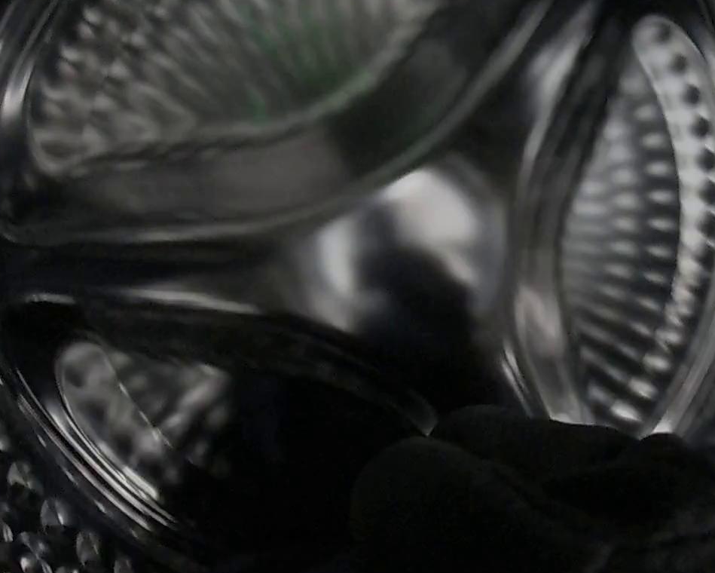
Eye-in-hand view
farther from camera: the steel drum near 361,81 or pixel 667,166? pixel 667,166
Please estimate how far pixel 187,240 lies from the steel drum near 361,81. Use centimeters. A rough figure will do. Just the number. 10
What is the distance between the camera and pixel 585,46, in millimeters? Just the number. 155
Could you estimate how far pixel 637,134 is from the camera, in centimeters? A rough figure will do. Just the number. 18
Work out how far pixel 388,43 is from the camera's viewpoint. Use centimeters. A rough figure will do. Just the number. 16
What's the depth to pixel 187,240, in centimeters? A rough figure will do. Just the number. 18
